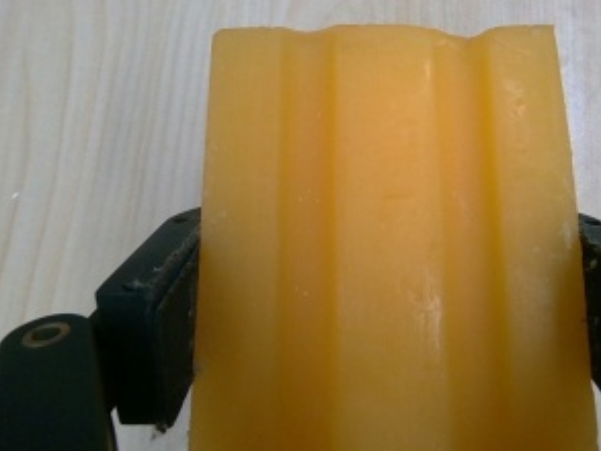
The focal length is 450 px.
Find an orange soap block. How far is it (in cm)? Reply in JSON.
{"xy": [390, 322], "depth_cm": 7.3}
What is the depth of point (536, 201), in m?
0.08
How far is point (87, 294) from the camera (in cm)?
17.9
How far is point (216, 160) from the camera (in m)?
0.08
